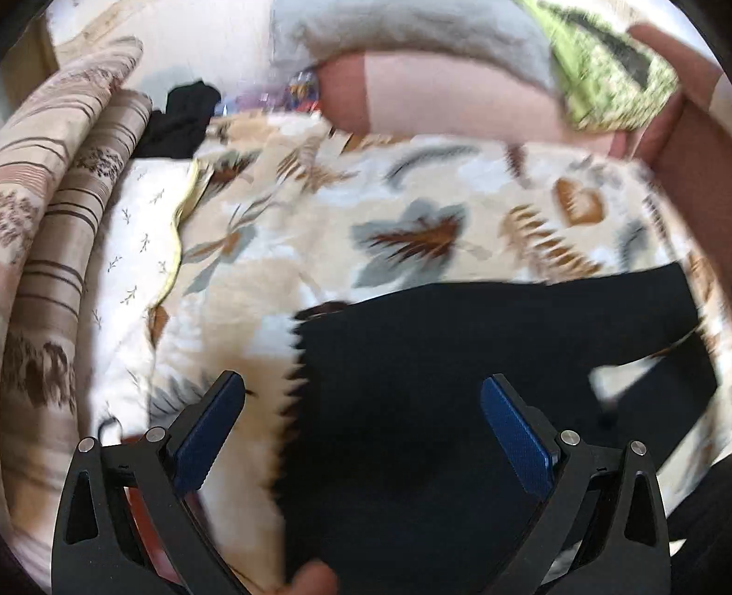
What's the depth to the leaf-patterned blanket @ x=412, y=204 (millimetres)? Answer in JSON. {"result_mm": 343}
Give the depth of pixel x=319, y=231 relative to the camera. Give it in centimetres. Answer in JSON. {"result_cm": 31.9}
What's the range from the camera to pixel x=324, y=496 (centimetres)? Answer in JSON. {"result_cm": 16.6}
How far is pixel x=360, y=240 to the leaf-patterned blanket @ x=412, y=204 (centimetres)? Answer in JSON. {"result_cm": 8.9}
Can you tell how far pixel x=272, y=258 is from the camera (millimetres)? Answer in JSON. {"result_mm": 259}
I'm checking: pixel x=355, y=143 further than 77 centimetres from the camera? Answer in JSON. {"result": false}
